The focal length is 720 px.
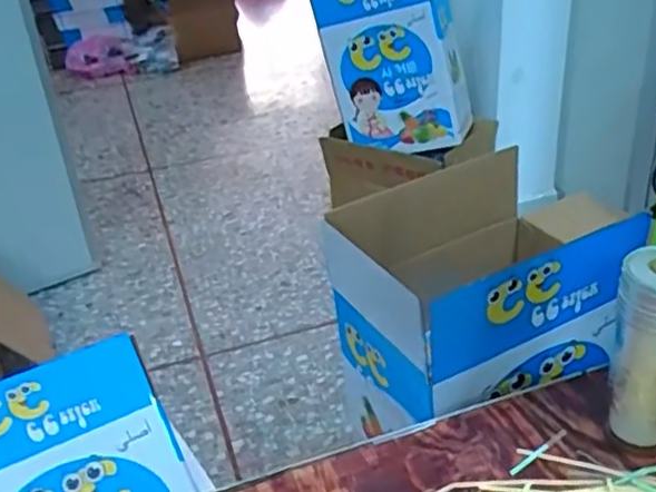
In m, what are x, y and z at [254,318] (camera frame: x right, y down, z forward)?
(-0.194, 0.193, 1.908)

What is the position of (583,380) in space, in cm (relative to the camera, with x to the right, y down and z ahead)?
(26.1, 13.7, 72.2)

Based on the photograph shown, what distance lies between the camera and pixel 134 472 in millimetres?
1015

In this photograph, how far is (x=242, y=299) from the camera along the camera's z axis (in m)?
1.98

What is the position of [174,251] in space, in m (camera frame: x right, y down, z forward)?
(-0.473, 0.015, 2.238)

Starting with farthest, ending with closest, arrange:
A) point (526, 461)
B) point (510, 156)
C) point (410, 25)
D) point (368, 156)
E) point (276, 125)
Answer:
point (276, 125)
point (368, 156)
point (410, 25)
point (510, 156)
point (526, 461)

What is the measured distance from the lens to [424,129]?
1745 millimetres

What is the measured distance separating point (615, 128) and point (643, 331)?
58.42 inches

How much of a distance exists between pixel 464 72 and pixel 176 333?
102.1 cm

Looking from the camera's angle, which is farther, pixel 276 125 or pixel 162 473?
pixel 276 125

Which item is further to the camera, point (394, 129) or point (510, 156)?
point (394, 129)

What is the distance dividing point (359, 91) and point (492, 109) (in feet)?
1.32

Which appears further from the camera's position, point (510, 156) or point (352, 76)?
point (352, 76)

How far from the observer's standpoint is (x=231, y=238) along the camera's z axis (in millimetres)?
2201

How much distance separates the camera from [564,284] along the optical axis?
2.503 ft

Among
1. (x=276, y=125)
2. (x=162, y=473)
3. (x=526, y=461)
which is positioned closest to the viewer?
(x=526, y=461)

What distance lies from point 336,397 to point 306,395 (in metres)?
0.07

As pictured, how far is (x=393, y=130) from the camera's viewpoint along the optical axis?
1.77m

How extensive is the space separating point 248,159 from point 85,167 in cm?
67.3

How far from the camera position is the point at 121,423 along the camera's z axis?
102.9 cm

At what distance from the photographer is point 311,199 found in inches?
91.12

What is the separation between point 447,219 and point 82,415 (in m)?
0.58

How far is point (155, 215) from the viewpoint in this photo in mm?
2504
